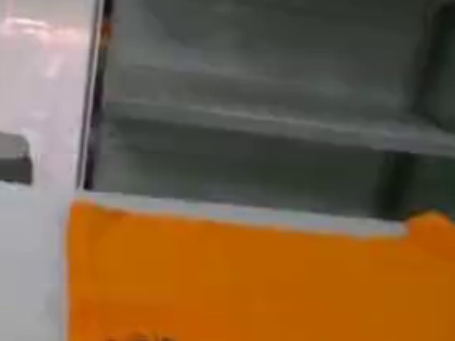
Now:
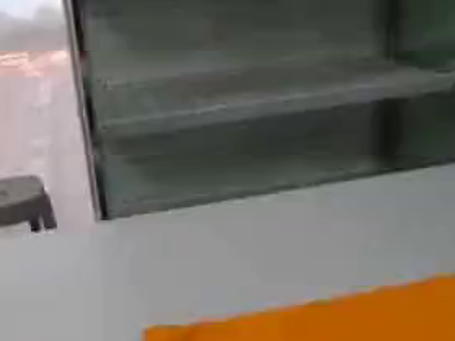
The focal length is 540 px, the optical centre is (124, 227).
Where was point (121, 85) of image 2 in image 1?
[137, 66]
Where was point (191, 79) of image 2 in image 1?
[211, 79]
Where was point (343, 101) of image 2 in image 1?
[362, 143]
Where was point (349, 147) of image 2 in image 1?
[349, 194]
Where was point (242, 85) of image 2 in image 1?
[262, 99]
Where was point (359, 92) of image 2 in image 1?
[381, 137]
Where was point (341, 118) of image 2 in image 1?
[350, 162]
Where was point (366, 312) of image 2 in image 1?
out of view
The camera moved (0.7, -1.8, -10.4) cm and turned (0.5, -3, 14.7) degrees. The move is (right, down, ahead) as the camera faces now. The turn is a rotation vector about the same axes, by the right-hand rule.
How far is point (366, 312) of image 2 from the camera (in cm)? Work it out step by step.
Same point in image 1: out of view, so can't triangulate
Depth by eye ≈ 39.9 cm
